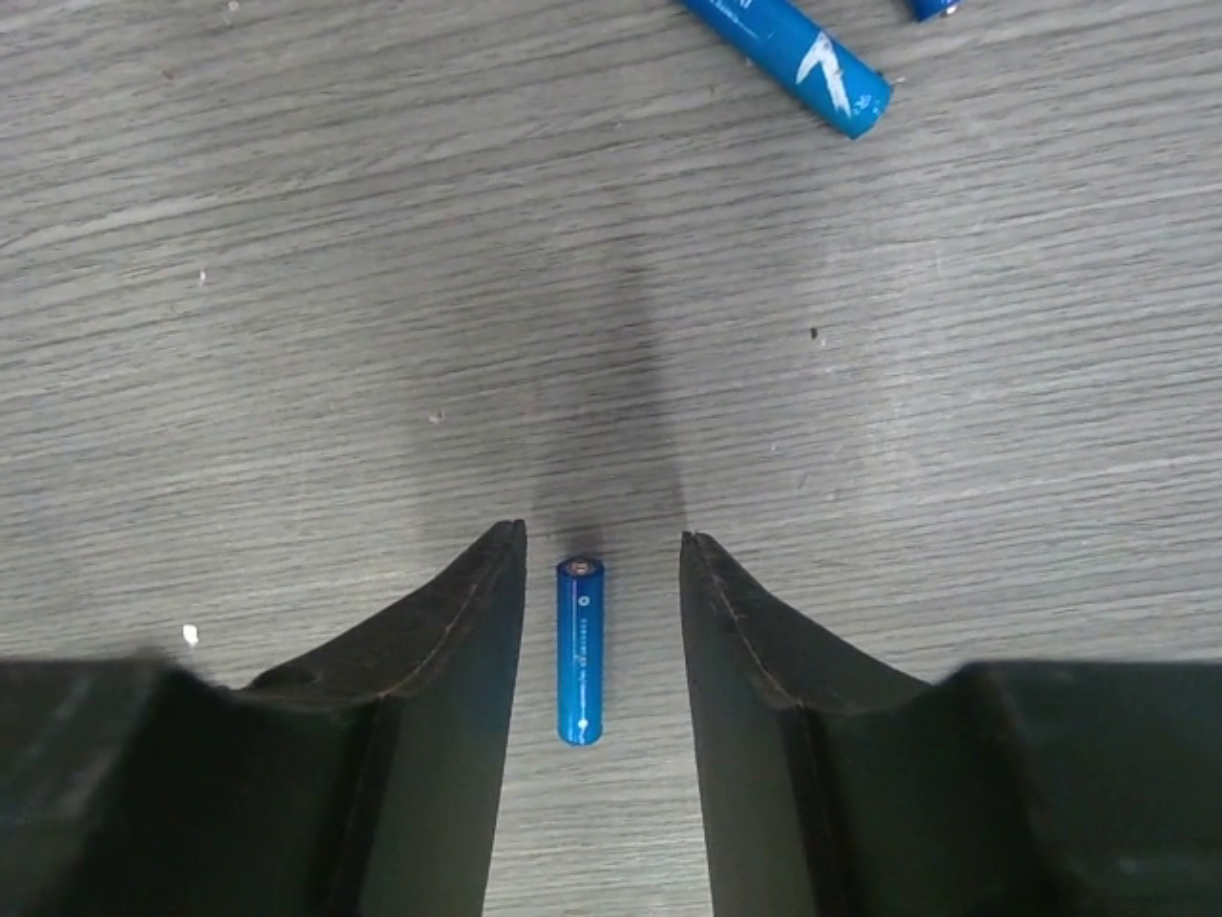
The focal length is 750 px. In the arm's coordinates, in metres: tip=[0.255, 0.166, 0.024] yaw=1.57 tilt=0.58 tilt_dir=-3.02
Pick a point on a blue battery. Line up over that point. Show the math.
Blue battery: pixel (579, 577)
Where the gripper would land: (604, 527)
Offset right in the image ≈ -0.005 m
Offset up in the image ≈ -0.009 m
Image right, in the arm's axes = (cos(yaw), sin(yaw)) = (cos(1.57), sin(1.57)) = (0.001, 1.000)
Image up, in the arm's axes = (-sin(yaw), cos(yaw)) = (-1.000, 0.001)
Move = offset right × image right + offset up × image up = -0.005 × (0.001, 1.000) + (-0.009) × (-1.000, 0.001) = (0.009, -0.005) m
New position = tip + move = (0.255, 0.166) + (0.009, -0.005) = (0.264, 0.161) m
Distance to move = √(0.009² + (-0.005)²) = 0.010 m
Lined up to begin with (within 0.02 m)? 0.010 < 0.02, so yes
